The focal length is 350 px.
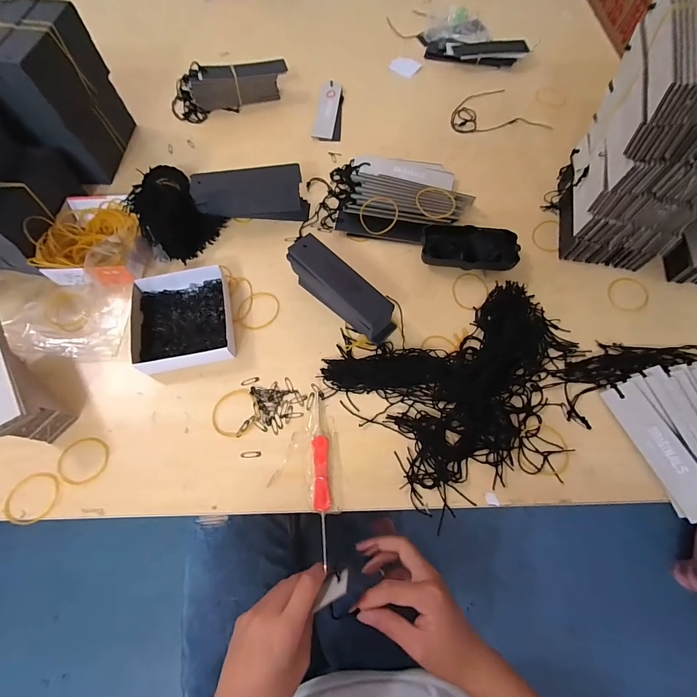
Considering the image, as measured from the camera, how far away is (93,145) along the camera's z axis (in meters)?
0.440

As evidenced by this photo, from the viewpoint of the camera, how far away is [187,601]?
0.407 m

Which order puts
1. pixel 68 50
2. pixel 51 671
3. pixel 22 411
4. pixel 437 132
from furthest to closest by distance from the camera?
pixel 51 671
pixel 437 132
pixel 68 50
pixel 22 411

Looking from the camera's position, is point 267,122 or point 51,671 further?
point 51,671

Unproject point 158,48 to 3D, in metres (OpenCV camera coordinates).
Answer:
(-0.326, -0.515, 0.598)

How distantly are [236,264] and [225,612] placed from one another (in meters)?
0.395

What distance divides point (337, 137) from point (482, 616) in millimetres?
1082

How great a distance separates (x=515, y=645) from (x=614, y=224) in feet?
3.129

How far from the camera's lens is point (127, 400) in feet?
1.164

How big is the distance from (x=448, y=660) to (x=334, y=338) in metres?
0.309

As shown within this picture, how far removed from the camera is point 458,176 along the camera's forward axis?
0.490m

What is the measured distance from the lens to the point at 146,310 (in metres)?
0.391

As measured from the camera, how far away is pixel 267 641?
28.7cm

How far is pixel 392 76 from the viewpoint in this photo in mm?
577

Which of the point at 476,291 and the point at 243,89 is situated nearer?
the point at 476,291

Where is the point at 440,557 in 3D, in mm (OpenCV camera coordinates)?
(232, 527, 879)

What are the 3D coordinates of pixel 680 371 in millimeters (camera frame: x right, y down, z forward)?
(334, 24, 351)

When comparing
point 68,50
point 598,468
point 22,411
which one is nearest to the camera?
point 22,411

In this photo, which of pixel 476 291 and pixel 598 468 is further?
pixel 476 291

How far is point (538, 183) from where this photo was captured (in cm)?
47.9

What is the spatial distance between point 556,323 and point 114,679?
4.222ft

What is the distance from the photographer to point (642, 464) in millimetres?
326

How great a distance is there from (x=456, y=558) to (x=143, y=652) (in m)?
0.848
